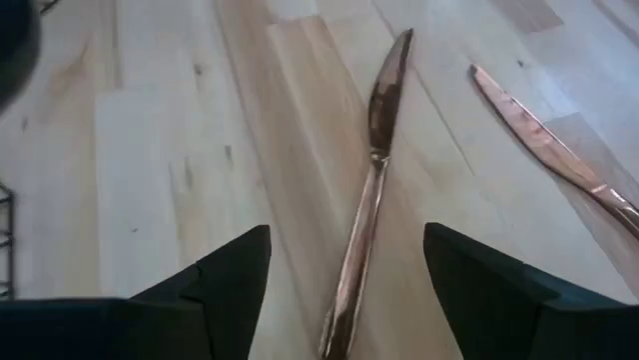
Q: What's nearer the camera in this picture, the spot at pixel x=30, y=133 or the spot at pixel x=422, y=282? Reply in plain English.
A: That would be the spot at pixel x=422, y=282.
Q: What is the depth value of the spot at pixel x=394, y=17? Reply in plain English.
A: 253 mm, roughly.
Q: Who's farther from the camera here, the spot at pixel x=158, y=94 or the spot at pixel x=296, y=336? Reply in plain English.
A: The spot at pixel x=158, y=94 sits farther back.
